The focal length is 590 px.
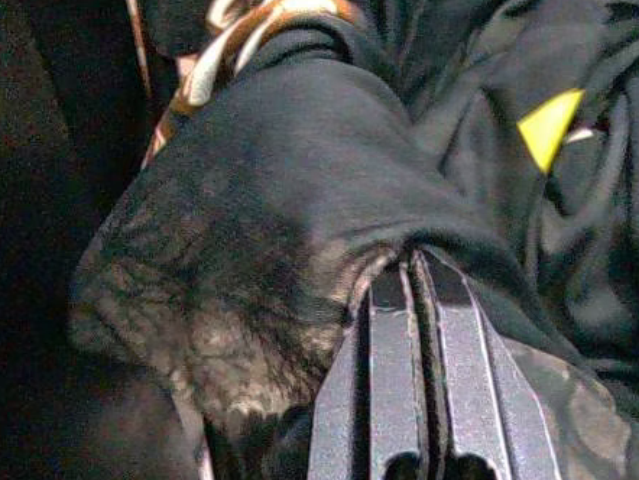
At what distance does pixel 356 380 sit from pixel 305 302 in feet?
0.104

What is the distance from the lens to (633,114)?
19.7 cm

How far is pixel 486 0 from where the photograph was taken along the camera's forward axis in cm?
21.6

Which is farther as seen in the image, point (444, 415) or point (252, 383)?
point (252, 383)

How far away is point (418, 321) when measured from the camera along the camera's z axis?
8.6 cm

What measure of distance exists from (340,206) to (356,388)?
4.3 centimetres

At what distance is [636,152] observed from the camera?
190 mm

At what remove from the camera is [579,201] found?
0.192 meters

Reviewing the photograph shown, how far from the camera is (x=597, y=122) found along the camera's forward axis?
0.657 ft

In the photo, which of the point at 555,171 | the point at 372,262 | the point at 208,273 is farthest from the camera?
the point at 555,171

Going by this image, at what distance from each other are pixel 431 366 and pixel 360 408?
0.038 feet

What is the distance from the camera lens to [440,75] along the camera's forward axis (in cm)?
22.1

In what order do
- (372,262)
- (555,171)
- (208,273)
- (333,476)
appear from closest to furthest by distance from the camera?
(333,476) → (372,262) → (208,273) → (555,171)

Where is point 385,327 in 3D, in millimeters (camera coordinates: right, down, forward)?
(9, 12, 83)

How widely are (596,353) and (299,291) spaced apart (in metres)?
0.121

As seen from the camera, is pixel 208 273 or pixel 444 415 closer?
pixel 444 415

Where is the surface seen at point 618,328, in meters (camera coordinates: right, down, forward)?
(0.092, 0.027, 0.178)

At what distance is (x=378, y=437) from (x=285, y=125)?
7.5 centimetres

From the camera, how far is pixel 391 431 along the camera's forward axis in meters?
0.069

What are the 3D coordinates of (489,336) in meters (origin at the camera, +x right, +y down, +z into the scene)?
(0.023, 0.013, 0.080)

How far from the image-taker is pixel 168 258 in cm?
13.1

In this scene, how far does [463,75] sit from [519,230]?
6.9cm

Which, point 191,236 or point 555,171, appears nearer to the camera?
point 191,236
